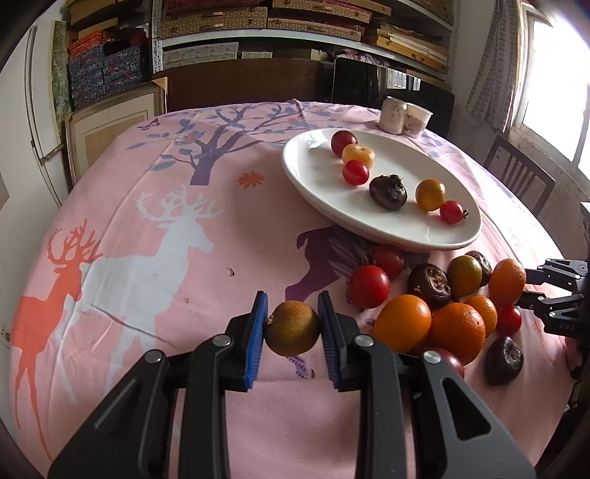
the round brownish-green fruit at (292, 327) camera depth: 10 centimetres
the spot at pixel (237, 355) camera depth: 7 centimetres
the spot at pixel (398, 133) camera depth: 48 centimetres
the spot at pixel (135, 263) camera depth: 16 centimetres
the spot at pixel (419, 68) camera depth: 100 centimetres
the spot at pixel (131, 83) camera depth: 76 centimetres
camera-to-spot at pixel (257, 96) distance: 99 centimetres
